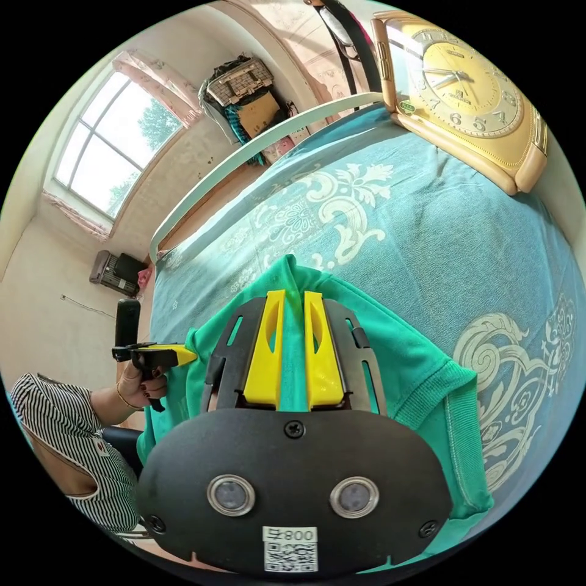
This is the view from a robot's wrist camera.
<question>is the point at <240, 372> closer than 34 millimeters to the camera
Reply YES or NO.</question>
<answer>NO</answer>
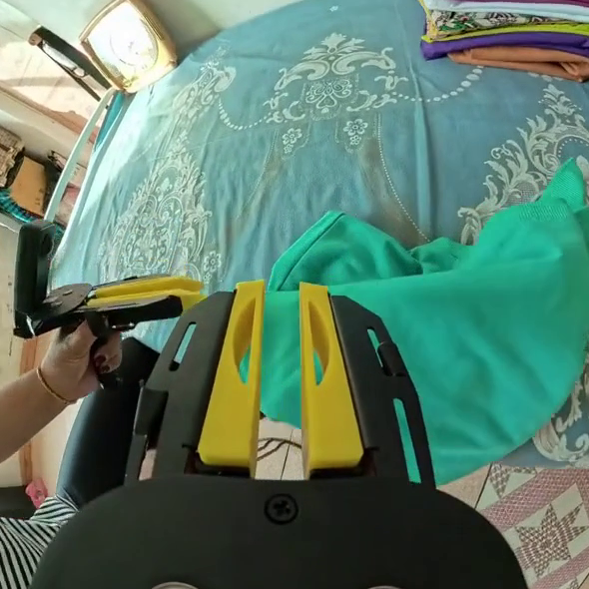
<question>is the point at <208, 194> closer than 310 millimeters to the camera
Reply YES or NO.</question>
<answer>NO</answer>
